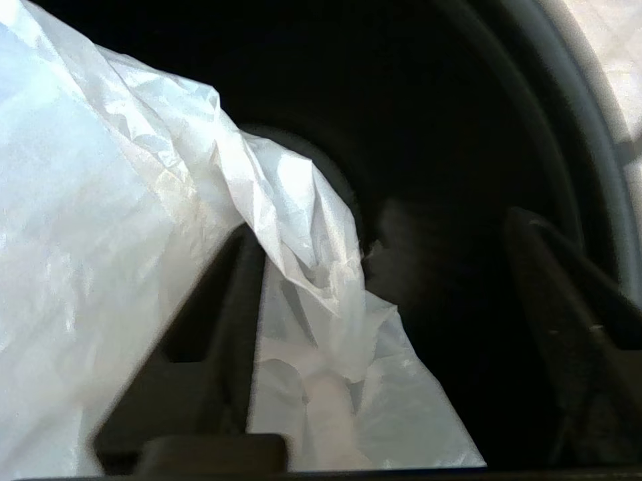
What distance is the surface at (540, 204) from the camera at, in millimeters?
The depth is 94 mm.
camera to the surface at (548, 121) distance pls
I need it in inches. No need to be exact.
Around 3 in.
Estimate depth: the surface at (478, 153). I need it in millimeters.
That's 106 mm.
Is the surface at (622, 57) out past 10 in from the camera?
yep
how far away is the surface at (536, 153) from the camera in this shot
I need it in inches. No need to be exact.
I'd estimate 4 in.
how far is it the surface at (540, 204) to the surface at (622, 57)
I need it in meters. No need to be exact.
Roughly 0.33 m.
